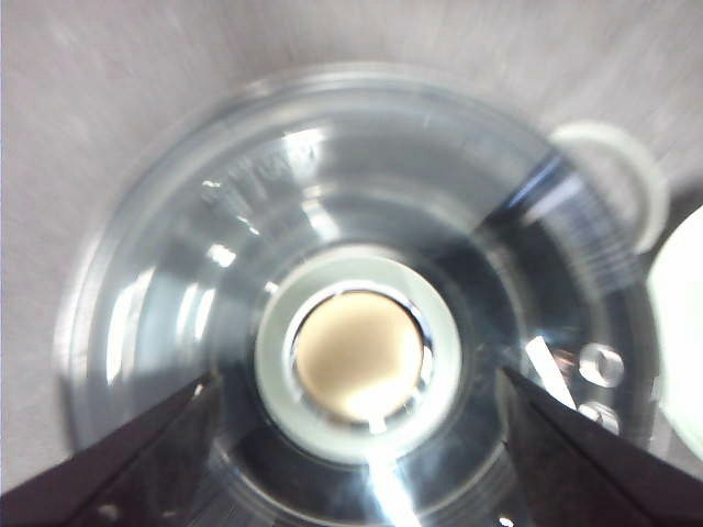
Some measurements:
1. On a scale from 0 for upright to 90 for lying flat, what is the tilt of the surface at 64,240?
90°
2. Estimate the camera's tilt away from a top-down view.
9°
